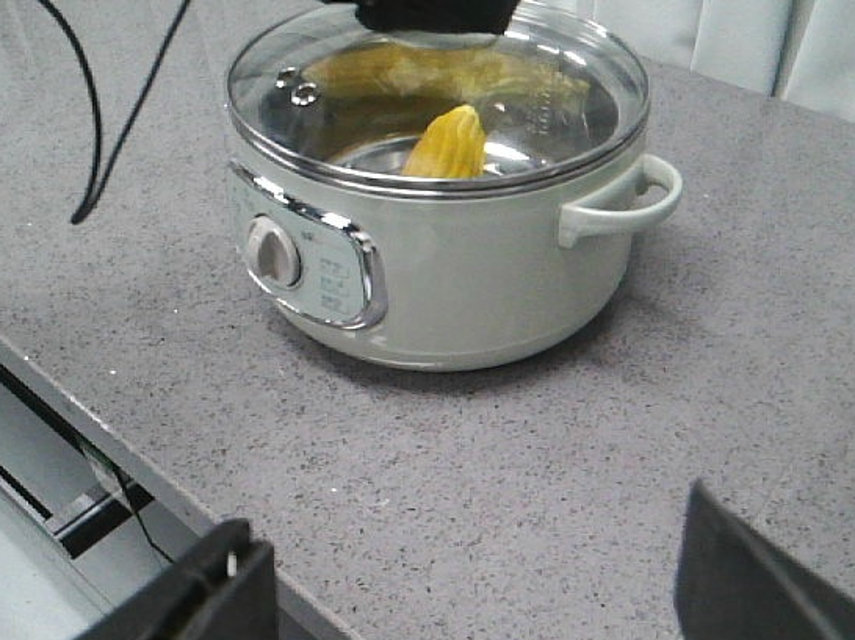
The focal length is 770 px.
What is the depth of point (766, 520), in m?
0.394
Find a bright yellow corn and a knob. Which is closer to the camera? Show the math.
Bright yellow corn: pixel (450, 147), depth ≈ 48.5 cm
Knob: pixel (271, 257), depth ≈ 40.5 cm
Comparison: 40.5 < 48.5
Answer: knob
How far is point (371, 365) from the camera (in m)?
0.468
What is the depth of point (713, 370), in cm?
47.0
